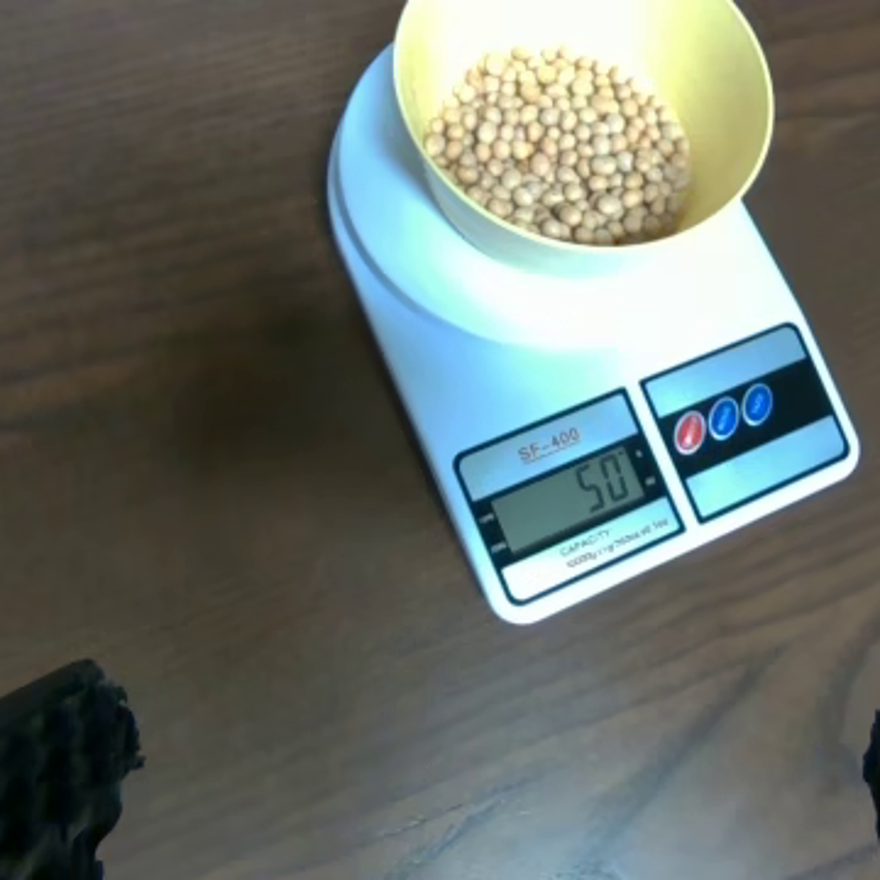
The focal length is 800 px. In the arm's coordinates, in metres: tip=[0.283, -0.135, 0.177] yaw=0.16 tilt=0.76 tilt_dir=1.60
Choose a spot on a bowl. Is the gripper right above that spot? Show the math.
Bowl: at (683, 45)
Going straight down, the gripper lands at: (435, 697)
Error right in the picture ≈ 0.075 m
Error up in the picture ≈ 0.217 m
Picture right, in the arm's axes = (cos(yaw), sin(yaw)) = (cos(0.16), sin(0.16)) = (0.987, 0.159)
Picture up, in the arm's axes = (-sin(yaw), cos(yaw)) = (-0.159, 0.987)
Move = error right × picture right + error up × picture up = 0.075 × (0.987, 0.159) + 0.217 × (-0.159, 0.987) = (0.040, 0.226) m
New position = tip + move = (0.283, -0.135) + (0.040, 0.226) = (0.323, 0.091) m
Distance to move = √(0.040² + 0.226²) = 0.230 m
Lined up (within 0.02 m)? 0.230 ≥ 0.02, so no
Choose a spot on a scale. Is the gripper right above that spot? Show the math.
Scale: at (624, 402)
Going straight down, the gripper lands at: (435, 697)
Error right in the picture ≈ 0.062 m
Error up in the picture ≈ 0.100 m
Picture right, in the arm's axes = (cos(yaw), sin(yaw)) = (cos(0.16), sin(0.16)) = (0.987, 0.159)
Picture up, in the arm's axes = (-sin(yaw), cos(yaw)) = (-0.159, 0.987)
Move = error right × picture right + error up × picture up = 0.062 × (0.987, 0.159) + 0.100 × (-0.159, 0.987) = (0.045, 0.109) m
New position = tip + move = (0.283, -0.135) + (0.045, 0.109) = (0.328, -0.026) m
Distance to move = √(0.045² + 0.109²) = 0.118 m
Lined up (within 0.02 m)? 0.118 ≥ 0.02, so no
